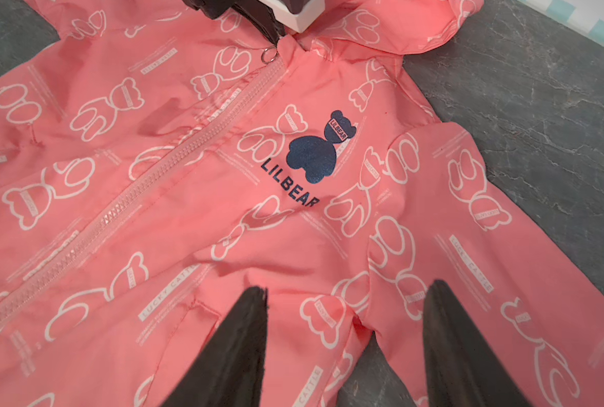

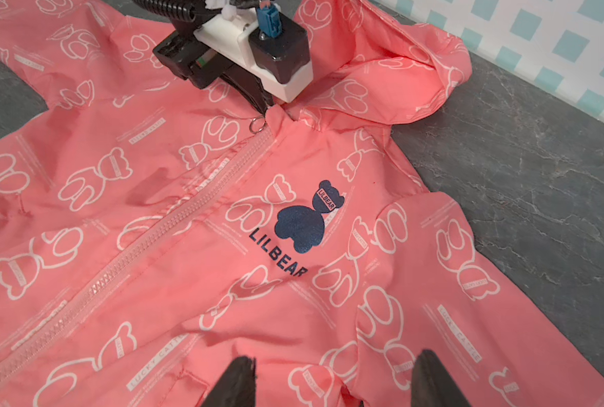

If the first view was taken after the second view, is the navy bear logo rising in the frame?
yes

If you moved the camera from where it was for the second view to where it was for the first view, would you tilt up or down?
down

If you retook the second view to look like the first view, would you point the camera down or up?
down

